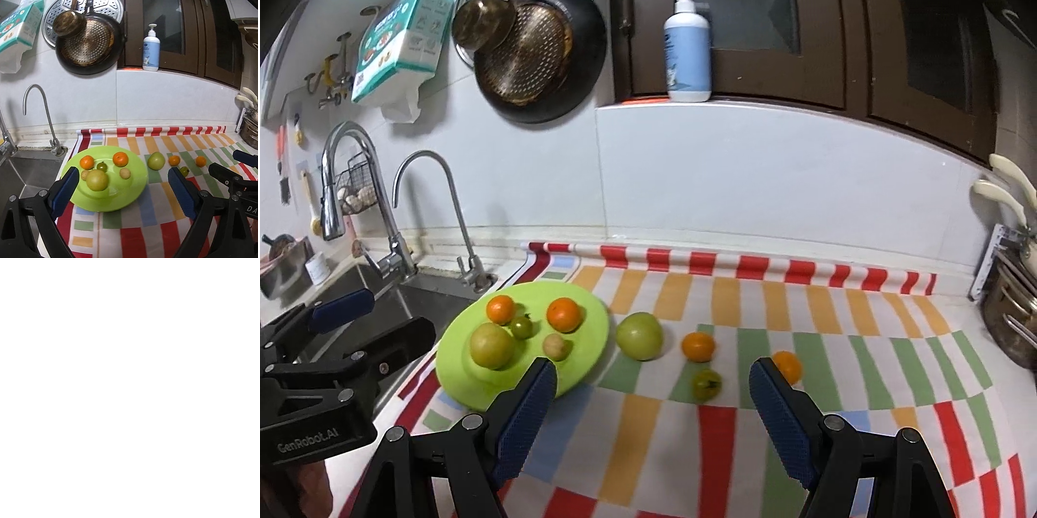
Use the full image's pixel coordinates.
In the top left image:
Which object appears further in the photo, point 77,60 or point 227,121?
point 227,121

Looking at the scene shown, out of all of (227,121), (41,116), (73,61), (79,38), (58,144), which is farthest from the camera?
(227,121)

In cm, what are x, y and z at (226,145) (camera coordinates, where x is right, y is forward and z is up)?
(44.9, 42.7, -6.9)

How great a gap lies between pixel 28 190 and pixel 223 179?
43.8 cm

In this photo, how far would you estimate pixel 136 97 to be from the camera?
42.7 cm

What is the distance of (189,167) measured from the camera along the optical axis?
327 mm

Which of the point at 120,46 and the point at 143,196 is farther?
the point at 120,46

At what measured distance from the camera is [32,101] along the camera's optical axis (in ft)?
1.226

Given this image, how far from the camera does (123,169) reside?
0.949 ft

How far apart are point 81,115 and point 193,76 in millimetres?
506

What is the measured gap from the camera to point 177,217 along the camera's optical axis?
0.192 m

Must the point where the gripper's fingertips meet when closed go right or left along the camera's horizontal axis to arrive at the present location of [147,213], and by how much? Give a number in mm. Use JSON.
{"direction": "right", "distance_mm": 48}

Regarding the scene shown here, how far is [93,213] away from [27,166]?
32.3 centimetres

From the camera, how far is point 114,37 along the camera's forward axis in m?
0.283

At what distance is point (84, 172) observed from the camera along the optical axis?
0.270 meters

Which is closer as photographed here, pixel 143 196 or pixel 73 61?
pixel 143 196

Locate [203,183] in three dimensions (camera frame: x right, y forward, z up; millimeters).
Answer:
(211, 269, -146)

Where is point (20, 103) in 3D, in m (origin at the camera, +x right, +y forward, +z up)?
(-0.463, 0.364, 0.117)

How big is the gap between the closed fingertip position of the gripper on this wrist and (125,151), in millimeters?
238

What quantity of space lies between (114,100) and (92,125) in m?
0.132

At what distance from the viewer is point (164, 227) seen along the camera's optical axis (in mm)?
175

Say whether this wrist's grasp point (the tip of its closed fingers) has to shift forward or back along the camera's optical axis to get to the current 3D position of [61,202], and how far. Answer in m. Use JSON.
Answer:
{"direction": "back", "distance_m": 0.063}

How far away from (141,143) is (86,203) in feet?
0.924

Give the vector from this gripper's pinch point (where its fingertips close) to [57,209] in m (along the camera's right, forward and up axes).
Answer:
(-0.042, -0.071, -0.013)

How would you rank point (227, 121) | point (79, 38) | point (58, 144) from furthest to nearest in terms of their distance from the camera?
point (227, 121) → point (58, 144) → point (79, 38)

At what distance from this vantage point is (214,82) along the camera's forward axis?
0.441 metres

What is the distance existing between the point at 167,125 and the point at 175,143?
0.087 m
